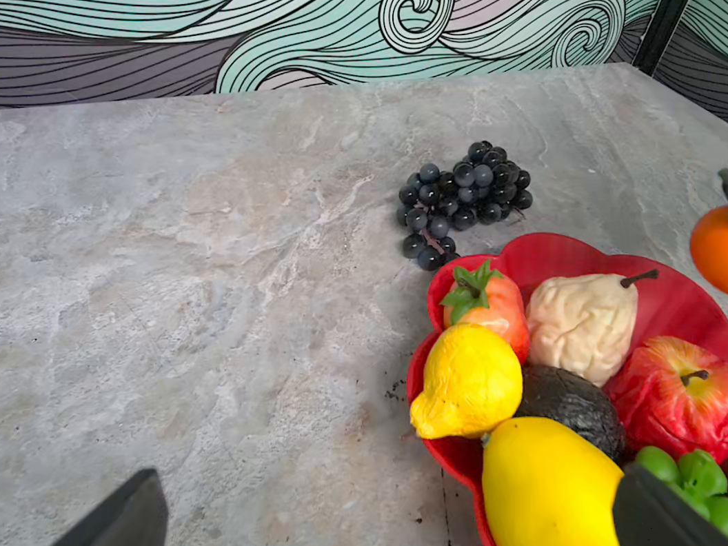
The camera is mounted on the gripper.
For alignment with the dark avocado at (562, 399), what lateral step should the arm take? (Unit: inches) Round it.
Right: 4 inches
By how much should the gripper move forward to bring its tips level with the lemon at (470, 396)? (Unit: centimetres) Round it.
Approx. 10 centimetres
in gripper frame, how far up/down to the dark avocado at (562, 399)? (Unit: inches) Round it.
Down: 4 inches
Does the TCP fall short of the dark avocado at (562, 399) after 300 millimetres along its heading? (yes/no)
No
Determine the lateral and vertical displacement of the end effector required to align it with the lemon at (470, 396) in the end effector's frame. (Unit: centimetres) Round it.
Right: 4 centimetres, down: 9 centimetres
